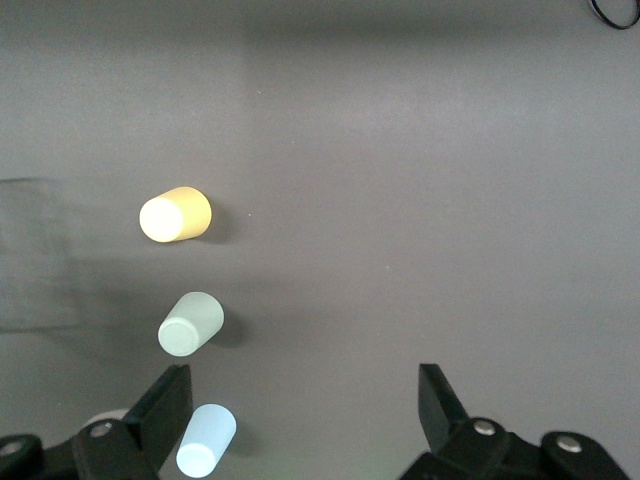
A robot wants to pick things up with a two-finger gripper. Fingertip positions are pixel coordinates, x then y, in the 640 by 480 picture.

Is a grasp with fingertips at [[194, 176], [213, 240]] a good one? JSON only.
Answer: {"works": false, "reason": "misses"}

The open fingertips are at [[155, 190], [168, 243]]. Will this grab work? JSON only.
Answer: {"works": true}

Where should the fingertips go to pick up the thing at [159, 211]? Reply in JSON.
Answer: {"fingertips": [[163, 186], [185, 246]]}

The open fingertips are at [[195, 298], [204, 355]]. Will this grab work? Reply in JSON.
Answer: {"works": true}

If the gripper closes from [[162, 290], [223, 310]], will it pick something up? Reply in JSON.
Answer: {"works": false, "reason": "misses"}

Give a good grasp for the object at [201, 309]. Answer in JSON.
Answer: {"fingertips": [[165, 306], [212, 345]]}

